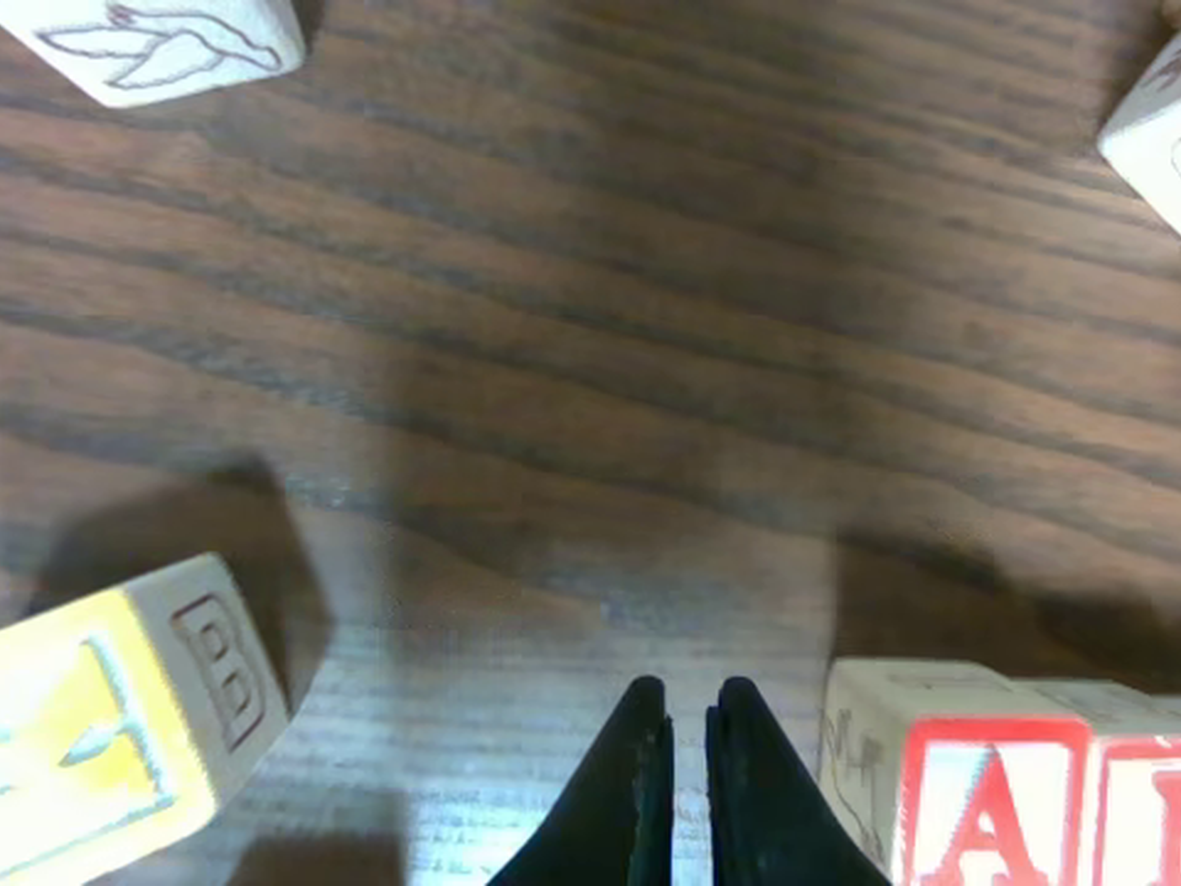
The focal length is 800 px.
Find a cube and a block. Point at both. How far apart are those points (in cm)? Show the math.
Cube: pixel (950, 778), depth ≈ 11.0 cm
Block: pixel (146, 50), depth ≈ 10.5 cm
Difference across the image ≈ 14.7 cm
Depth difference = 11.0 − 10.5 = 0.5 cm
Straight-line distance = √(difference across the image² + depth difference²) = √(14.7² + 0.5²) = 14.7 cm
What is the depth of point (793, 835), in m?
0.063
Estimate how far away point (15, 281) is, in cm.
11.4
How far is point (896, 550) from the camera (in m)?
0.141
